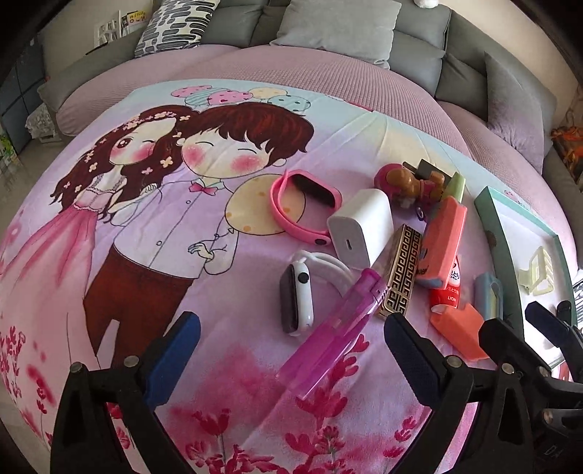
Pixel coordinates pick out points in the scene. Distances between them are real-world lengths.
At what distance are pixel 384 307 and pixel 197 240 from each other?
134 mm

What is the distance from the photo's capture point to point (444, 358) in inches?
2.57

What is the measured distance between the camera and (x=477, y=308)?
0.139 metres

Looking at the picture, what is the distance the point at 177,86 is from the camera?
27.4 cm

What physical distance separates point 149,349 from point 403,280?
15.2cm

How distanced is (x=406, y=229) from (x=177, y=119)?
0.904 ft

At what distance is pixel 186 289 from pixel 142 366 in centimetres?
7.4

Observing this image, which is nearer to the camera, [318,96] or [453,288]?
[453,288]

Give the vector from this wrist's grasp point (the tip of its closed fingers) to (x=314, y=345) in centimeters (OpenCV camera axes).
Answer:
(1.2, 1.0, -3.2)

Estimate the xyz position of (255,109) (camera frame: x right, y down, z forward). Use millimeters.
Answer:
(-43, -175, 235)

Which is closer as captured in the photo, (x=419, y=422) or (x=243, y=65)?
(x=419, y=422)

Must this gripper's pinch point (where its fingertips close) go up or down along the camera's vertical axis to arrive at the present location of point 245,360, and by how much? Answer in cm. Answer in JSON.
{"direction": "down", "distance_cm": 2.8}

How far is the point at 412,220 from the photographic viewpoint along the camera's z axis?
0.184 meters

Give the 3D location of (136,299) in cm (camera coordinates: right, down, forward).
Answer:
(-10.3, 3.3, 12.2)

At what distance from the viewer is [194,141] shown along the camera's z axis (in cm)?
19.6

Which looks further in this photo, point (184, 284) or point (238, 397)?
point (184, 284)

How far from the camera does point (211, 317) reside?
0.412ft

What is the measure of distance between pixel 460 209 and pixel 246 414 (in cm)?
19.8

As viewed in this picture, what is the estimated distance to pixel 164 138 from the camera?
0.195m

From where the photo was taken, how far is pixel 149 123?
0.207 metres

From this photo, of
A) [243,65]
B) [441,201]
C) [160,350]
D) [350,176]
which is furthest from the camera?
[243,65]

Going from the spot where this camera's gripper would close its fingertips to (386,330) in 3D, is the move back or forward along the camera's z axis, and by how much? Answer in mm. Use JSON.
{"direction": "back", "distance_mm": 23}

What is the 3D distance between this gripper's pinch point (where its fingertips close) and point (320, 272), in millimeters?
30

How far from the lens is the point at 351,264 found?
0.499 feet

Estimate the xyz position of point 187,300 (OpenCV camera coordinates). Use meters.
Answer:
(-0.065, 0.031, 0.128)

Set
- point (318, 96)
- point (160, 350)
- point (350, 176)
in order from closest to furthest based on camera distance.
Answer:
point (160, 350) < point (350, 176) < point (318, 96)

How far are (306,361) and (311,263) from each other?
5.9 centimetres
